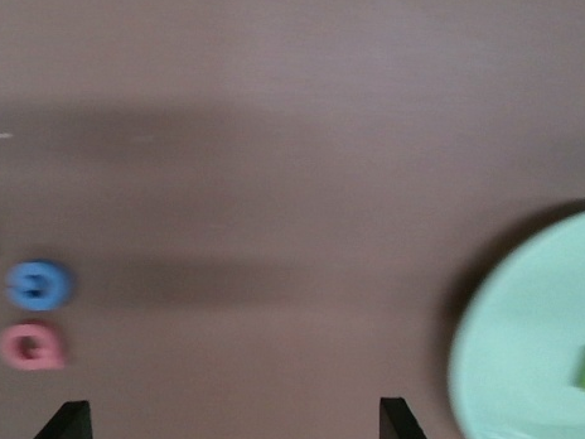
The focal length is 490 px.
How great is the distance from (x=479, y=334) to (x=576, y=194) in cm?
10.3

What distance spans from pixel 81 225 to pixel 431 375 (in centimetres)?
24.3

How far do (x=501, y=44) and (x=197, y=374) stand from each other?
26.9 centimetres

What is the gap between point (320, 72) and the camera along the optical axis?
0.27 m

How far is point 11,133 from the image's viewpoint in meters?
0.27

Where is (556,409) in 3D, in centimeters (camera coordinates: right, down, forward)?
(17.7, 12.7, 33.1)

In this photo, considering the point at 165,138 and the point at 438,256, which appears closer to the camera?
the point at 165,138

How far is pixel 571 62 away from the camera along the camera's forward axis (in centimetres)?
28.2

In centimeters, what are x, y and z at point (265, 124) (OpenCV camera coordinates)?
(-1.6, -5.4, 27.8)

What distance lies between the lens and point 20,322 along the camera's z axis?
0.970 feet

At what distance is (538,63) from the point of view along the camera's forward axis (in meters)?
0.28

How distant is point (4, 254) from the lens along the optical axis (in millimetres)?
286

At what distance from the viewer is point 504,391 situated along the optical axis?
1.062 feet

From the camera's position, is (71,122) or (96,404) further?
(96,404)

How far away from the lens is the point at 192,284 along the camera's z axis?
299mm

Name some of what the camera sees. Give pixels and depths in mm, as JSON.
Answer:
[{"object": "mint plate", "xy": [530, 358], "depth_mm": 321}]

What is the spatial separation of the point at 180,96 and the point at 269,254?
105 millimetres

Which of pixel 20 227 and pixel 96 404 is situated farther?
pixel 96 404
